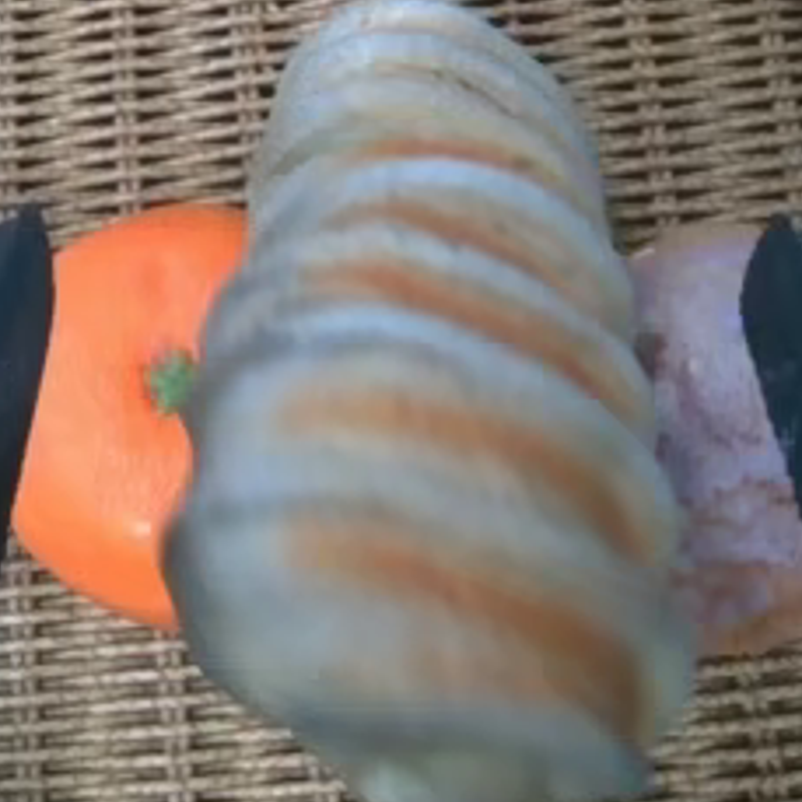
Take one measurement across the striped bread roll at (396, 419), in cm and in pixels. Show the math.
True size ≈ 6.0 cm
Edges: (201, 457), (645, 371)
Apparent size = √((645 - 201)² + (457 - 371)²) = 452 px
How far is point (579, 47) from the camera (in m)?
0.256
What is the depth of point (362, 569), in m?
0.132
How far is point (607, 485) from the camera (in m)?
0.142
